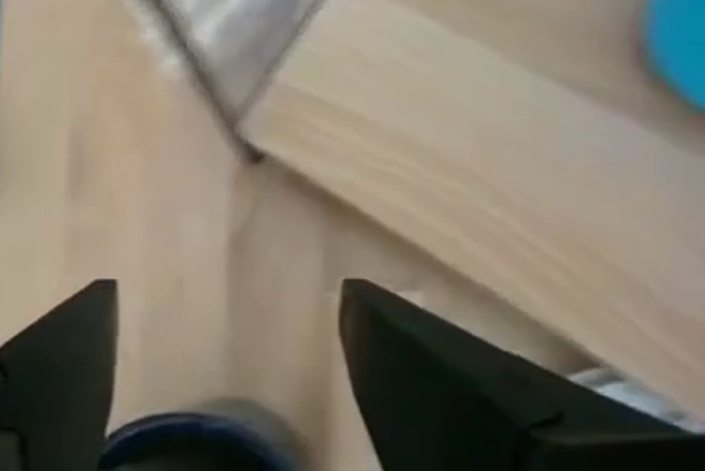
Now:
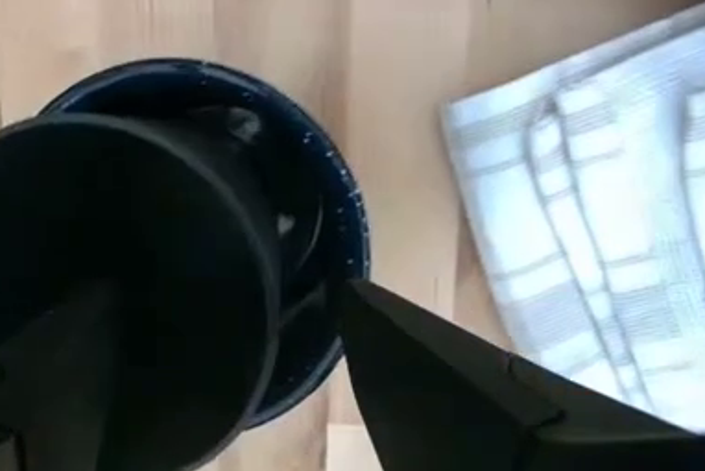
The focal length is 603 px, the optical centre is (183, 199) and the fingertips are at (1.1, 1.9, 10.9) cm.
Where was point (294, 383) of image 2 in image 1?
out of view
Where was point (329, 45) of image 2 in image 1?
[314, 370]
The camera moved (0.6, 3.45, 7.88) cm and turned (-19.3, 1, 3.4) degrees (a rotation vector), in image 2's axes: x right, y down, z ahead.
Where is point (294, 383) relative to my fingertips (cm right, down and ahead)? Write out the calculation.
In image 1: out of view, so can't triangulate
Depth: about 14.8 cm
Right of the camera = (x - centre x) * depth / focal length = (294 - 183) * 14.8 / 603 = 2.7 cm
Down from the camera = (y - centre y) * depth / focal length = (383 - 199) * 14.8 / 603 = 4.5 cm
Offset = (right, down, depth) - fingertips = (2.7, 4.5, 14.8) - (1.1, 1.9, 10.9) = (1.6, 2.6, 3.9) cm
Is that point where the fingertips would close? no
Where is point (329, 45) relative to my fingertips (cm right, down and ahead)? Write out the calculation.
In image 1: (314, 370)
Lens distortion: small
With the camera's turn undone = (314, 370) rotated by (19.3, -1, -3.4) degrees = (302, 155)
Parallax in y = 155 - 45 = 110 px
Pixels from centre = 155 - 199 = -44 px
Depth = (focal length * move down - pixels from centre * move ahead) / parallax = (603 * 3.45 - (-44) * 7.88) / 110 = (2080.35 - (-346.72)) / 110 = 2427.07 / 110 = 22.1 cm
Right of the camera = (x - centre x) * depth / focal length = (329 - 183) * 22.1 / 603 = 5.4 cm
Down from the camera = (y - centre y) * depth / focal length = (45 - 199) * 22.1 / 603 = -5.6 cm
Offset = (right, down, depth) - fingertips = (5.4, -5.6, 22.1) - (1.1, 1.9, 10.9) = (4.3, -7.5, 11.2) cm
Is that point where the fingertips would close? no
